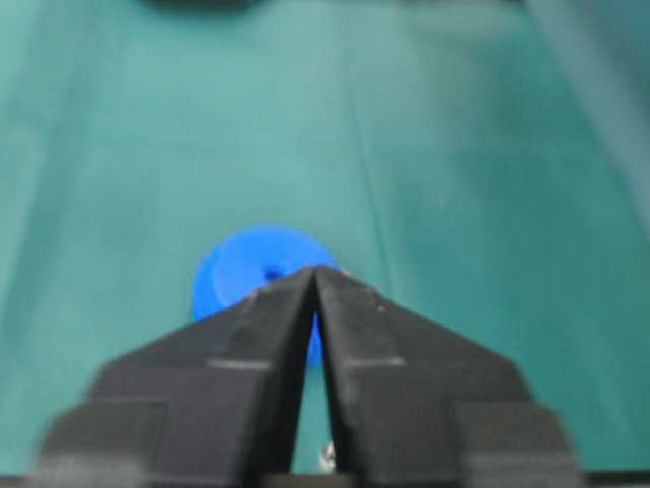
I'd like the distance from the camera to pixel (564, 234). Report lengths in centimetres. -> Approximately 50.9 centimetres
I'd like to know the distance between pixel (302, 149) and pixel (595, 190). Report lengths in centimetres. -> Approximately 24.6 centimetres
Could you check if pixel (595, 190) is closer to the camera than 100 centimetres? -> Yep
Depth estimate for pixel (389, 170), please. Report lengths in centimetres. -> Approximately 53.0 centimetres
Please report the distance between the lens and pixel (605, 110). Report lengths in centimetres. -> Approximately 59.7 centimetres
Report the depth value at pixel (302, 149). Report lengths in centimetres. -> Approximately 53.4 centimetres
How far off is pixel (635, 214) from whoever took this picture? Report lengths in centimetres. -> Approximately 53.4 centimetres
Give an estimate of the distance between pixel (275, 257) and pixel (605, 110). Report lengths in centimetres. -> Approximately 36.9 centimetres
